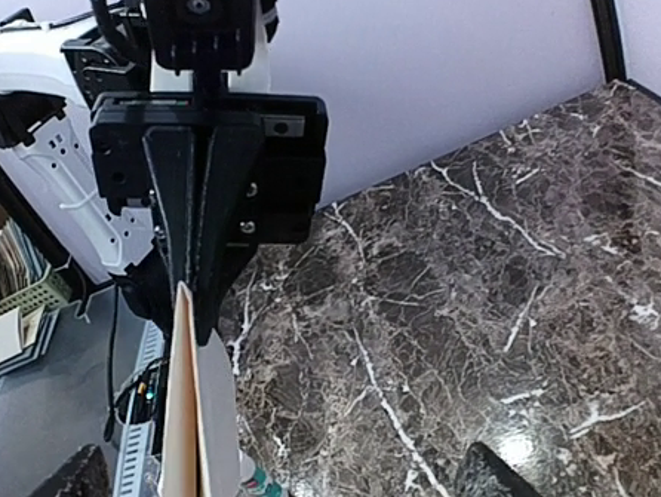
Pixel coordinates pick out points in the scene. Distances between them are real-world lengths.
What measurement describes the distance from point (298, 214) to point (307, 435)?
320mm

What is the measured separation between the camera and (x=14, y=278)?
83.0 centimetres

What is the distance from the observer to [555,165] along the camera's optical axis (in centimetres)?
62.6

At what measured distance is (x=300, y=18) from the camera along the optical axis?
0.642 m

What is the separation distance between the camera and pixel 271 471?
18.17 inches

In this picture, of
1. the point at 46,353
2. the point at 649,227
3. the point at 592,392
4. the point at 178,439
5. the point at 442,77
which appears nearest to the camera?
the point at 178,439

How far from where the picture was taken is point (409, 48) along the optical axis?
687 millimetres

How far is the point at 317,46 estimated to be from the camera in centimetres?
66.8

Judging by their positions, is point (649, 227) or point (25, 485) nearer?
point (649, 227)

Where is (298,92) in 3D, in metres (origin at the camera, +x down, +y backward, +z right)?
(-0.222, -0.704, -0.044)

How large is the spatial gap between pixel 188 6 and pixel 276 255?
1.940 feet

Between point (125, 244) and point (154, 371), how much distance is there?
190mm

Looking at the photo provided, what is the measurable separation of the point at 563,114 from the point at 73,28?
26.14 inches

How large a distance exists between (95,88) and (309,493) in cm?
38.0

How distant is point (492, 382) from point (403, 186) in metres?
0.361

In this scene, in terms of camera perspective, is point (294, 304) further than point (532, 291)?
Yes

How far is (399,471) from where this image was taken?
41.5 centimetres

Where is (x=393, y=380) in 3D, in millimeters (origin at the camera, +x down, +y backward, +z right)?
(131, -492, 63)

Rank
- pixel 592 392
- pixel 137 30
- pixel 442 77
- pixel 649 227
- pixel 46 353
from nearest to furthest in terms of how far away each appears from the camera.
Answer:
pixel 137 30, pixel 592 392, pixel 649 227, pixel 442 77, pixel 46 353

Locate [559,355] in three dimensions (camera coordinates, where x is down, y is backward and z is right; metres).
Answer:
(0.100, -0.433, 0.212)

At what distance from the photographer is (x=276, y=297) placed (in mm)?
659

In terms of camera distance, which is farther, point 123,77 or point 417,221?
point 417,221

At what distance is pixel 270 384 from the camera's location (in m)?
0.548
